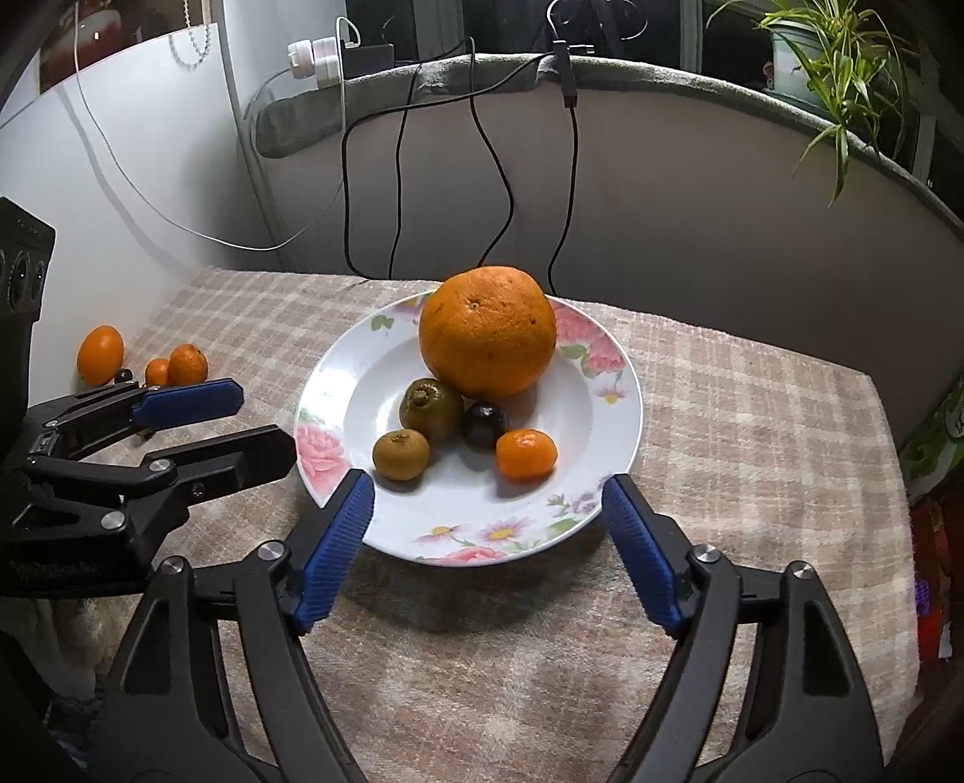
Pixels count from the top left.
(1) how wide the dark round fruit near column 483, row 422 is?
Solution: Just about 2.0 centimeters.
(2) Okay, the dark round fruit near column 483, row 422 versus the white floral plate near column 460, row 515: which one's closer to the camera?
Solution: Going with the white floral plate.
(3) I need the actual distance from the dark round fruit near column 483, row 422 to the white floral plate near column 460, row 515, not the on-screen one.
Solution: 4.6 centimeters
